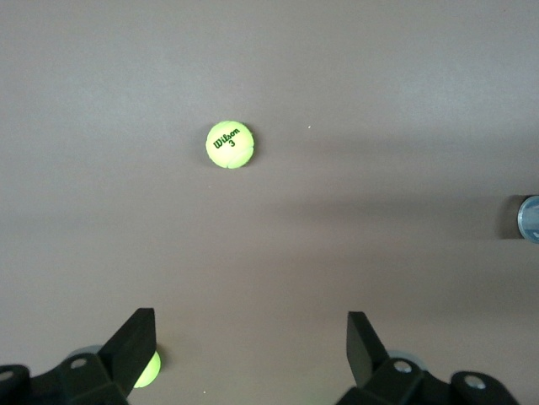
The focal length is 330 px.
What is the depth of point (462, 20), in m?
0.47
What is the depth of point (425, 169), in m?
0.52
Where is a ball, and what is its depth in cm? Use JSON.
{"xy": [229, 143], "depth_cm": 45.1}
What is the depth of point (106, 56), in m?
0.48
